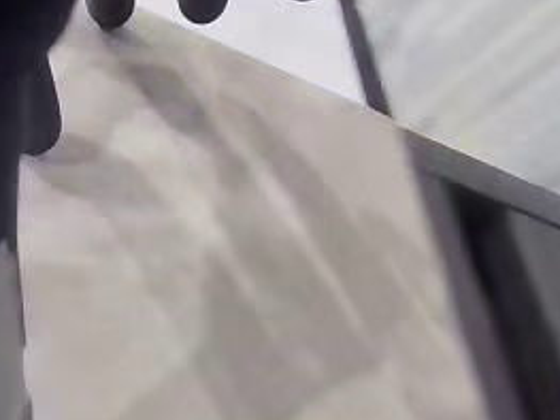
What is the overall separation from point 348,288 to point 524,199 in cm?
9.8

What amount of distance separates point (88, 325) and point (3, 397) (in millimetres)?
74

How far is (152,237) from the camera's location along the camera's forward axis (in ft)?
0.55

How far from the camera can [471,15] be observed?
3.878ft

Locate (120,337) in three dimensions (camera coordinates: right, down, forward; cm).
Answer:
(-3.7, 3.0, 14.8)

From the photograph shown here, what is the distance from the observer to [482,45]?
114.4 cm

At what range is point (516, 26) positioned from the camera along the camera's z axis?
109.9cm

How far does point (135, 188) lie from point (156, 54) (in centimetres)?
5.5

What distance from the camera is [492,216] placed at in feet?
0.80

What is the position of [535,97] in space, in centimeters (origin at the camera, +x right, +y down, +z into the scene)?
(35.1, -16.5, 103.9)

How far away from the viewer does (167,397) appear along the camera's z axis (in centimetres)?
14.9

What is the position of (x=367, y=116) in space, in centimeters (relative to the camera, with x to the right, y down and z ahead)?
(2.9, -3.4, 24.1)

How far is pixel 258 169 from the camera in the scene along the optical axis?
20.1 cm

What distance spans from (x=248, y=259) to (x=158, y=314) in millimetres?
34

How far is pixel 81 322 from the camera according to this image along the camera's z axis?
0.471 feet

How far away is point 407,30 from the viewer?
130.5cm

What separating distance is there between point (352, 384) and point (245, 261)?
0.04 metres
